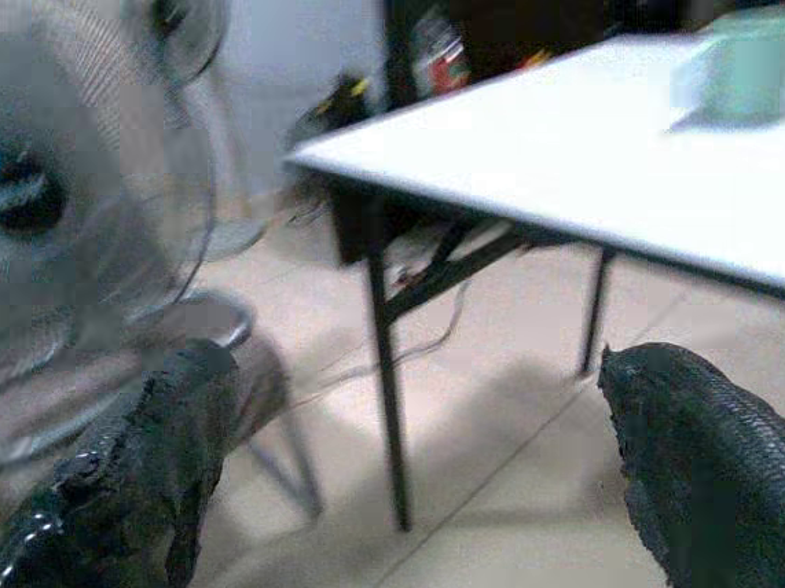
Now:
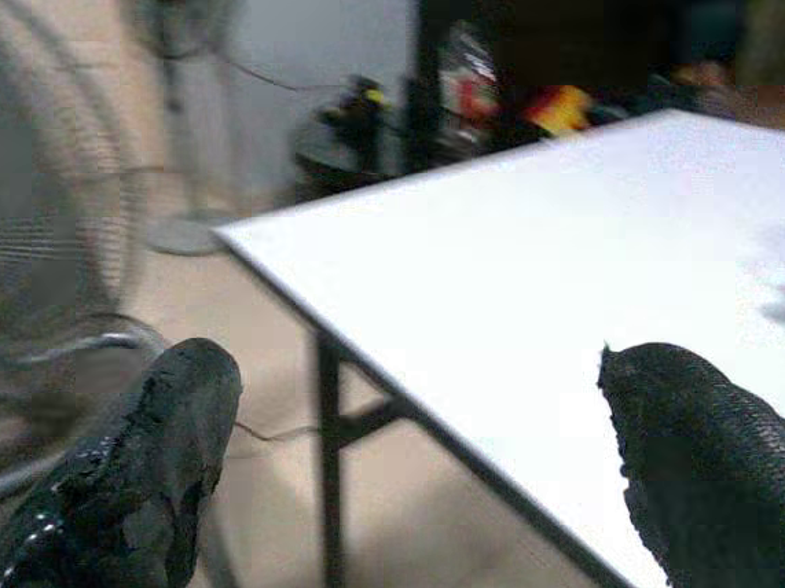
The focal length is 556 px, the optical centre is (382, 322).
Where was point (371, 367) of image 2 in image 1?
[418, 189]
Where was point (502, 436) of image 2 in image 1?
[506, 195]
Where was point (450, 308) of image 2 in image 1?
[461, 160]
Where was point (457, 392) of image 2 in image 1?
[475, 187]
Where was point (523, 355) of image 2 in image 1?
[512, 168]
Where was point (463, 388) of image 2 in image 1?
[478, 185]
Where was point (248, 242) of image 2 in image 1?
[312, 156]
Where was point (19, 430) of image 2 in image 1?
[134, 362]
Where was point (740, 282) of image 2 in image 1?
[653, 116]
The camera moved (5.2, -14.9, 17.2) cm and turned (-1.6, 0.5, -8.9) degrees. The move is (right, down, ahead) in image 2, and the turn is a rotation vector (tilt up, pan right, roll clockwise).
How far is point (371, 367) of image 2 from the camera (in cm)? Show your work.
Match in image 1: (418, 189)
Lens distortion: small
With the camera's turn undone = (418, 189) rotated by (1.6, -0.5, 8.9) degrees = (435, 179)
Parallax in y = 179 - 367 = -188 px
Pixels from centre = 179 - 322 = -143 px
Depth = (focal length × move down - pixels from centre × move ahead) / parallax = (556 × (-14.9) - (-143) × 17.2) / (-188) = (-8284.4 - (-2459.6)) / (-188) = -5824.8 / (-188) = 31.0 cm
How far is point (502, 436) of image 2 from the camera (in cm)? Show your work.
Match in image 1: (506, 195)
Lens distortion: small
With the camera's turn undone = (506, 195) rotated by (1.6, -0.5, 8.9) degrees = (521, 199)
Parallax in y = 199 - 436 = -237 px
Pixels from centre = 199 - 322 = -123 px
Depth = (focal length × move down - pixels from centre × move ahead) / parallax = (556 × (-14.9) - (-123) × 17.2) / (-237) = (-8284.4 - (-2115.6)) / (-237) = -6168.8 / (-237) = 26.0 cm
